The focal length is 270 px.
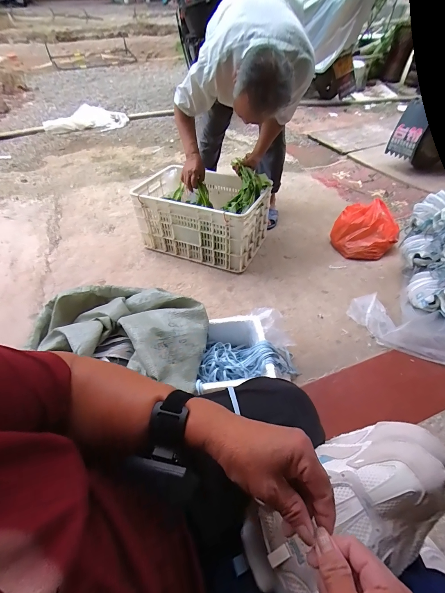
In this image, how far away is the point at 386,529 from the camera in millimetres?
286

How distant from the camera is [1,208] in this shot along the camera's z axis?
1882 millimetres

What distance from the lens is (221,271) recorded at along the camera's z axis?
4.344 feet

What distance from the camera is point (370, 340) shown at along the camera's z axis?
97.3 cm

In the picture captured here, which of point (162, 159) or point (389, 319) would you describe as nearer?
point (389, 319)

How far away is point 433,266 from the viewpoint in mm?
1036

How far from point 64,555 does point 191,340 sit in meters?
0.630

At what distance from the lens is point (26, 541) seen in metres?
0.161

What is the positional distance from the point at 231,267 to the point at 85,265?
729mm

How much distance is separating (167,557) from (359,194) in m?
1.927

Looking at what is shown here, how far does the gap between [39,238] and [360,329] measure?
1.740 meters

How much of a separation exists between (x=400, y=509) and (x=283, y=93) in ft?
3.240

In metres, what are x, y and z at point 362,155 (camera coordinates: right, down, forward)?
(1.049, -1.065, 2.045)

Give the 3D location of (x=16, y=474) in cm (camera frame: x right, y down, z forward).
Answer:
(-13.8, 12.0, 18.2)

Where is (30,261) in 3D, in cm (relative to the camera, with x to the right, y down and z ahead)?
(-100.6, -18.5, 142.1)

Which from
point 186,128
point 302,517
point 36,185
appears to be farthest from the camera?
point 36,185

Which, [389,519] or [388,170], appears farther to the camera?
[388,170]

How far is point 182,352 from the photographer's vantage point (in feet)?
2.565

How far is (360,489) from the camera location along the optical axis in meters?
0.302

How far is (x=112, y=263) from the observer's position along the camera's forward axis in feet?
4.489

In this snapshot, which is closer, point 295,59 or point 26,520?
point 26,520

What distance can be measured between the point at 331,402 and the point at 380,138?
2.243 m

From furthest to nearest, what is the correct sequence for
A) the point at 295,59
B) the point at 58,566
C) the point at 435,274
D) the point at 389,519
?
the point at 435,274, the point at 295,59, the point at 389,519, the point at 58,566
